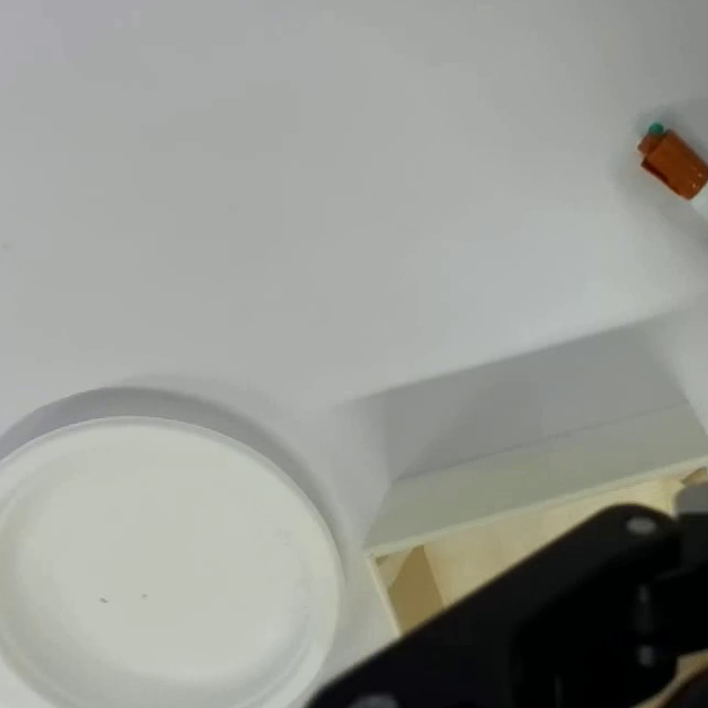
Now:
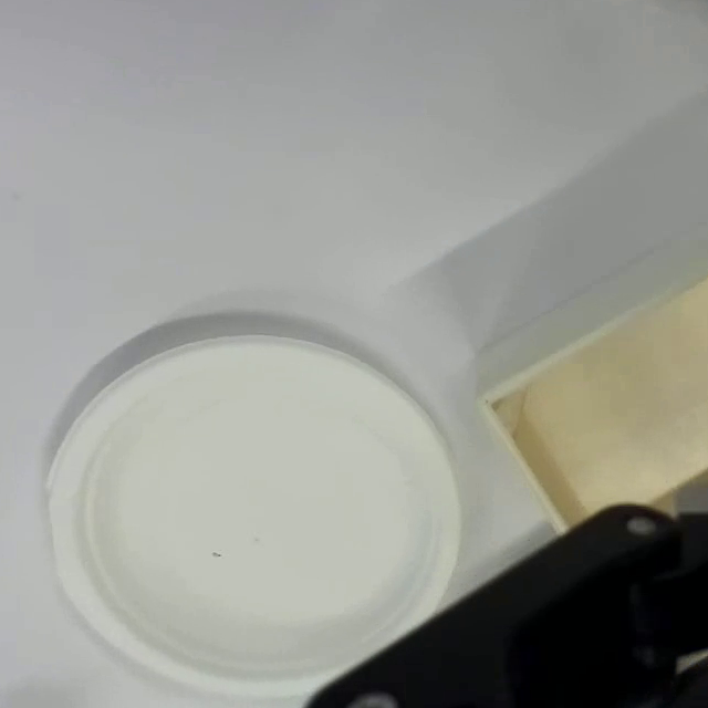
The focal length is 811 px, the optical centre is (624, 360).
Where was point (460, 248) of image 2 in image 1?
[400, 388]
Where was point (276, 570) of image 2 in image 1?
[156, 630]
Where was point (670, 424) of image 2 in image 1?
hidden
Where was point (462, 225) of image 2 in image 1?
[407, 369]
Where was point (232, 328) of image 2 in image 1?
[174, 409]
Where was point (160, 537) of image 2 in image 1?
[57, 577]
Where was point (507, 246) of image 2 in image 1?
[443, 396]
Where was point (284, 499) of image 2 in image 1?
[180, 570]
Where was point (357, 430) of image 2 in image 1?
[263, 526]
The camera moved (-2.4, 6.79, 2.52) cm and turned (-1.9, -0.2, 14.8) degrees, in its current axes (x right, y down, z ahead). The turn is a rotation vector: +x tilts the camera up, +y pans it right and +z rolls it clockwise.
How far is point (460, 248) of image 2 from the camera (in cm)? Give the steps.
In image 1: (400, 388)
Lens distortion: small
Without the rotation = (400, 388) rotated by (1.9, 0.2, -14.8) degrees = (414, 417)
Disparity in y = 417 − 248 = 169 px
Pixels from centre = 417 − 360 = 57 px
Depth = (focal length × move down − pixels from centre × move ahead) / disparity = (811 × 6.79 − 57 × 2.52) / 169 = (5506.69 − 143.64) / 169 = 5363.05 / 169 = 31.7 cm
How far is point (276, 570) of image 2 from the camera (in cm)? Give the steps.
In image 1: (156, 630)
Lens distortion: small
Without the rotation = (156, 630) rotated by (1.9, 0.2, -14.8) degrees = (245, 708)
Disparity in y = 708 − 570 = 138 px
Pixels from centre = 708 − 360 = 348 px
Depth = (focal length × move down − pixels from centre × move ahead) / disparity = (811 × 6.79 − 348 × 2.52) / 138 = (5506.69 − 876.96) / 138 = 4629.73 / 138 = 33.5 cm
